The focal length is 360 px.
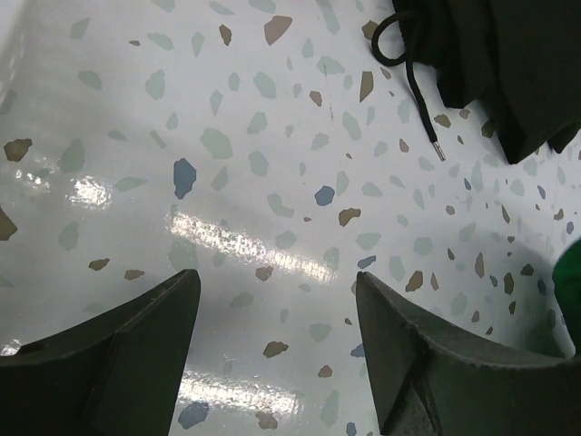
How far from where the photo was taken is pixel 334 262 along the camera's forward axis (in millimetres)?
229

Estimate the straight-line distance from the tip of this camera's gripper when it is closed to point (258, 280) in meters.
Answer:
0.059

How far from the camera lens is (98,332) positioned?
8.2cm

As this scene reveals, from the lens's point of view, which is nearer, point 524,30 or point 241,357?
point 241,357

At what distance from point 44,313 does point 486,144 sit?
1.110 ft

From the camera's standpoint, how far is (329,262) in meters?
0.228

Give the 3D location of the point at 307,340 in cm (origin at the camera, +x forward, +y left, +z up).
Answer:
(21.5, -0.7, -7.3)

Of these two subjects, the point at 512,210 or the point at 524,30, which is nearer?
the point at 524,30

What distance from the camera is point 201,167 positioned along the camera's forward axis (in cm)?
19.6

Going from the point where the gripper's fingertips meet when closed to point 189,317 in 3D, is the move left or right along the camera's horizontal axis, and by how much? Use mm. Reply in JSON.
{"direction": "left", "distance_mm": 33}

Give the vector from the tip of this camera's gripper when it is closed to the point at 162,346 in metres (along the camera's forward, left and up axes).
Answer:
(-0.042, 0.032, -0.013)

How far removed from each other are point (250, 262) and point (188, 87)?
4.11 inches

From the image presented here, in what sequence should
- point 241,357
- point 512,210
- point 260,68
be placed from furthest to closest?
1. point 512,210
2. point 260,68
3. point 241,357

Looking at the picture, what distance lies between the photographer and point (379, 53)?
0.844ft

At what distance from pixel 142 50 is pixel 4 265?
12.4cm

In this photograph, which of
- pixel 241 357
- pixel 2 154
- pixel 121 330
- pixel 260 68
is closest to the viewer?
pixel 121 330

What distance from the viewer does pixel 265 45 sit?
221 mm

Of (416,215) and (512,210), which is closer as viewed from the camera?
(416,215)

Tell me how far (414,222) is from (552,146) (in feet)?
0.682

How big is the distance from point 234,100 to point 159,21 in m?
0.057

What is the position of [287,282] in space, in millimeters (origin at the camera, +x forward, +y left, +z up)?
(213, 5, -37)

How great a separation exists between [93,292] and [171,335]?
78 mm

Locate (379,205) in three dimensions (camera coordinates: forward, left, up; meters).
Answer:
(0.250, -0.059, 0.011)

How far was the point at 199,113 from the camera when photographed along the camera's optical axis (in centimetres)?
19.8

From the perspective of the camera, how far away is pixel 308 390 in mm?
212

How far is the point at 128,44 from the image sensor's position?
18.5 centimetres

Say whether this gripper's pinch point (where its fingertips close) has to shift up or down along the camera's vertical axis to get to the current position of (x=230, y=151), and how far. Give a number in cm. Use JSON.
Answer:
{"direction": "up", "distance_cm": 6.5}
